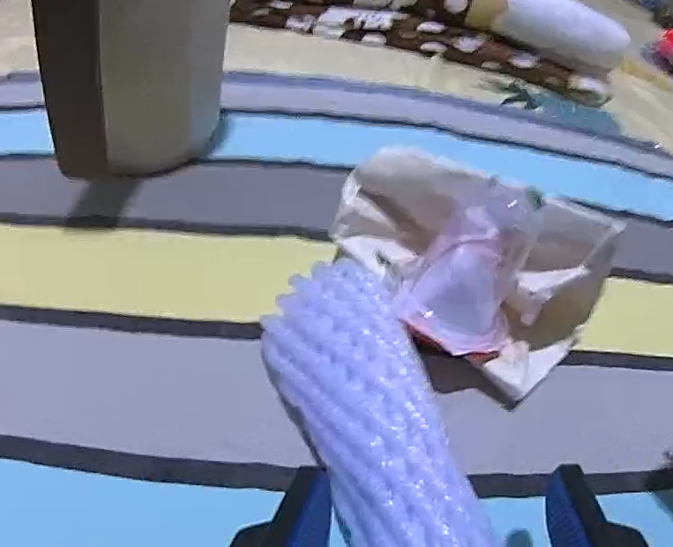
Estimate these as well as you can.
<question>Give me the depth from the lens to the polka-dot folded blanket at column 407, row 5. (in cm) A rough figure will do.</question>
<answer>I'd say 59 cm.</answer>
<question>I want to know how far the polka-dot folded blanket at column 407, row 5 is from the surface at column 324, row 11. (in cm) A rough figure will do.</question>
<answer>10 cm or so.</answer>
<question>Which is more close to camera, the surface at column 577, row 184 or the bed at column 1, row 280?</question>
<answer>The bed at column 1, row 280 is closer.</answer>
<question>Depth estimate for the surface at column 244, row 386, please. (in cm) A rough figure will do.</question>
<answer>The surface at column 244, row 386 sits about 16 cm away.</answer>
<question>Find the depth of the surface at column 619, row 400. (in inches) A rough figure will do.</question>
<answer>Around 7 in.</answer>
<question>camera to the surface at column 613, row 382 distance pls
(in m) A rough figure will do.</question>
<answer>Looks like 0.17 m.</answer>
